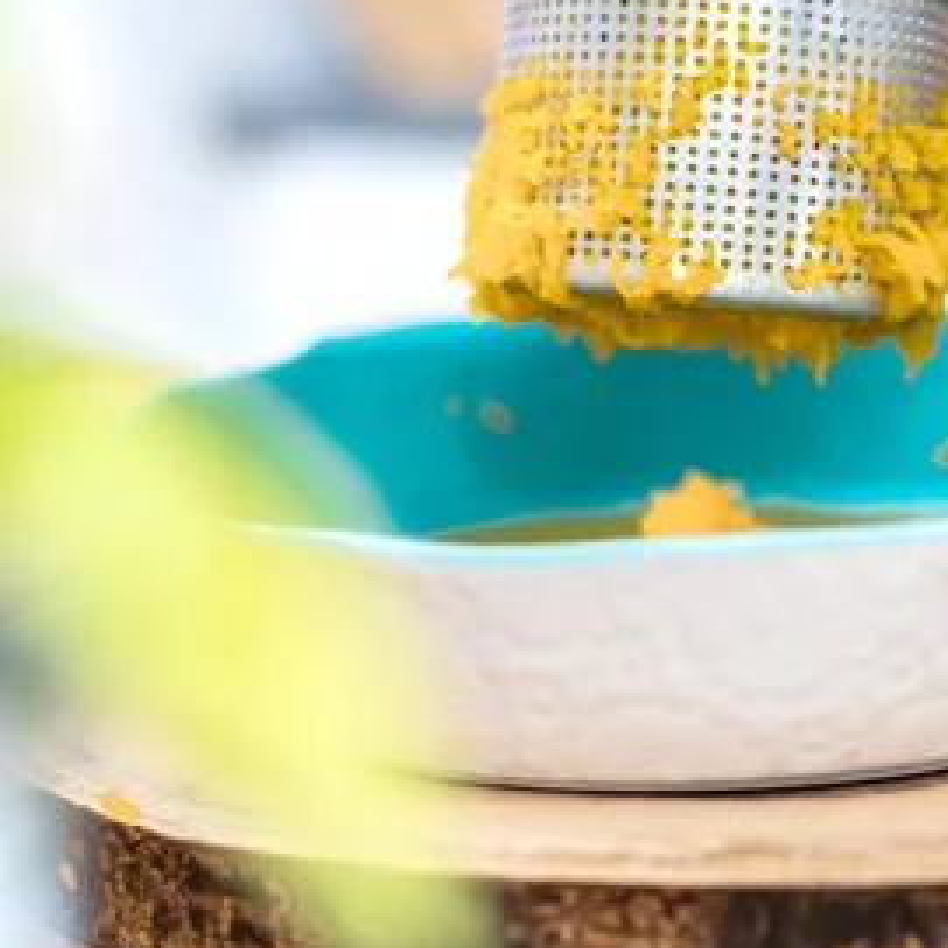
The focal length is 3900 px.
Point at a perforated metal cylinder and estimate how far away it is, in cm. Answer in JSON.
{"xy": [729, 106], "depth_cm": 68.0}
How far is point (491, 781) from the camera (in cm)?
66.1
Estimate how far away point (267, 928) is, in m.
0.633
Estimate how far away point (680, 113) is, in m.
0.679
